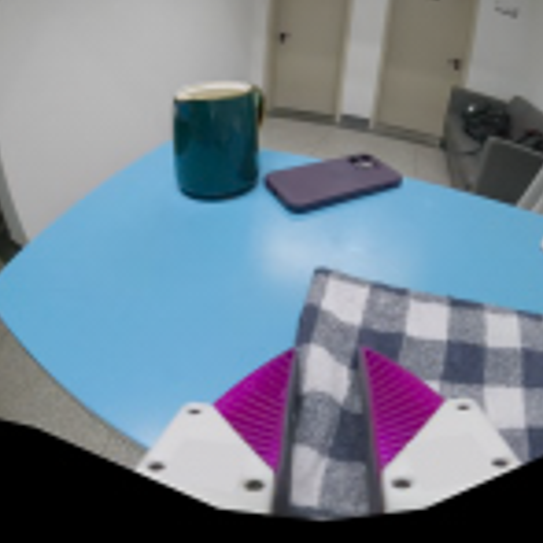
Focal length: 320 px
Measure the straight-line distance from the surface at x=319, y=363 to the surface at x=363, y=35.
A string stretched from the surface at x=319, y=363 to the surface at x=363, y=35 would measure 11.4 feet.
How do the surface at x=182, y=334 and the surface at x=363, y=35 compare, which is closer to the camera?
Of the surface at x=182, y=334 and the surface at x=363, y=35, the lower depth value goes to the surface at x=182, y=334.
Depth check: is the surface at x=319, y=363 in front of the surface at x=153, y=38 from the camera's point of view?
yep
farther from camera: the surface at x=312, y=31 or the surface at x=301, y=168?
Given the surface at x=312, y=31 and the surface at x=301, y=168, the farther one from the lens is the surface at x=312, y=31.
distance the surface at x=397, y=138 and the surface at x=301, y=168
A straight line from the surface at x=397, y=138 to the surface at x=301, y=168 would be 10.6 feet long.
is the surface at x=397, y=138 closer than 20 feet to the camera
yep
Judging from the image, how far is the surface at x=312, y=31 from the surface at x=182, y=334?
The straight-line distance between the surface at x=312, y=31 and the surface at x=182, y=334 is 12.1 feet.
